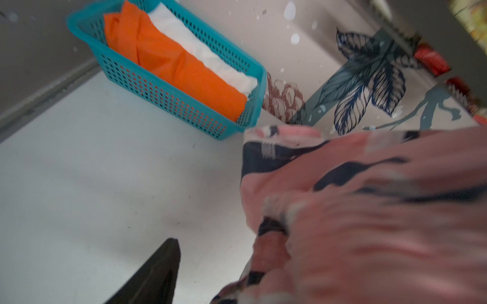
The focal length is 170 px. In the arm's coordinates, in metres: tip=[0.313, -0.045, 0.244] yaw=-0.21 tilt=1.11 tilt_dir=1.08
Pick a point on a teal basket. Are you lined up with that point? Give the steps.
Teal basket: at (163, 94)
Going straight down, the gripper lands at: (169, 257)
Error right in the image: about -0.075 m
Error up in the image: about 0.255 m
Image right, in the arm's axes = (cos(yaw), sin(yaw)) = (cos(-0.21), sin(-0.21)) = (0.978, -0.208)
Image up, in the arm's axes = (-sin(yaw), cos(yaw)) = (0.208, 0.978)
Move = error right * image right + error up * image up = -0.075 * (0.978, -0.208) + 0.255 * (0.208, 0.978) = (-0.020, 0.265) m
Target = tip + move = (0.313, -0.045) + (-0.020, 0.265) = (0.293, 0.220) m
Distance to move = sqrt((-0.020)^2 + 0.265^2) = 0.266 m
Lined up (within 0.02 m)? 0.266 >= 0.02, so no
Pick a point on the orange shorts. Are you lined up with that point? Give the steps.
Orange shorts: at (184, 71)
Going straight down, the gripper lands at: (169, 257)
Error right in the image: about -0.049 m (as if seen from straight overhead; perspective puts the point's pixel right of the landing spot)
Error up in the image: about 0.318 m
Image right, in the arm's axes = (cos(yaw), sin(yaw)) = (cos(-0.21), sin(-0.21)) = (0.978, -0.208)
Image up, in the arm's axes = (-sin(yaw), cos(yaw)) = (0.208, 0.978)
Move = error right * image right + error up * image up = -0.049 * (0.978, -0.208) + 0.318 * (0.208, 0.978) = (0.018, 0.321) m
Target = tip + move = (0.313, -0.045) + (0.018, 0.321) = (0.331, 0.276) m
Distance to move = sqrt(0.018^2 + 0.321^2) = 0.322 m
Lined up (within 0.02 m)? 0.322 >= 0.02, so no
